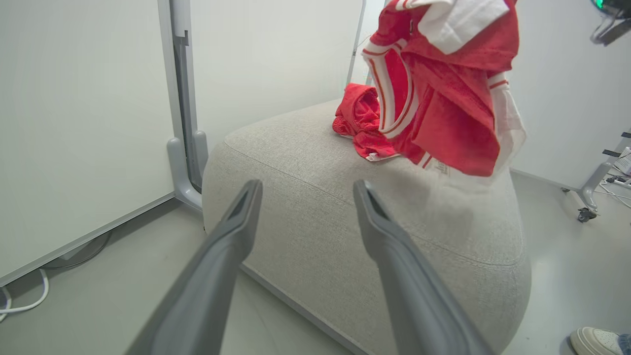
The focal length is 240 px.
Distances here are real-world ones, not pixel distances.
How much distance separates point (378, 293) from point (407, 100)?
244mm

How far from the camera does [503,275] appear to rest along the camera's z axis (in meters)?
0.264

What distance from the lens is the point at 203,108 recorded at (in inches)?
26.96

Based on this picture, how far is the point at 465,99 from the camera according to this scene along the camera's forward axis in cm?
21.7

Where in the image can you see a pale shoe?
(591, 340)

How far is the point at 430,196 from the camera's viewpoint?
0.330m

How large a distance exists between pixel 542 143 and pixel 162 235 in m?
1.791

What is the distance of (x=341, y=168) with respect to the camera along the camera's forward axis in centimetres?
37.0

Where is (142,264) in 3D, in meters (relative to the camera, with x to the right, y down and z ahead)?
(-0.420, 0.229, 0.568)

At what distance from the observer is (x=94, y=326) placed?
0.437 m

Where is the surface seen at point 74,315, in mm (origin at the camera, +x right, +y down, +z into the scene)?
(-477, 289, 444)

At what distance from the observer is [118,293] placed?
0.499 metres

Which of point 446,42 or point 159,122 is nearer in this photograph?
point 446,42

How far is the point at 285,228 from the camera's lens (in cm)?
37.1

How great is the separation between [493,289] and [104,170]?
0.724 m

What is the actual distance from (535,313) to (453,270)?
568mm

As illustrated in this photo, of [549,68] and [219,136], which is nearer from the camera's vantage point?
[219,136]

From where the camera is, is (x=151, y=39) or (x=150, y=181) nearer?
(x=151, y=39)
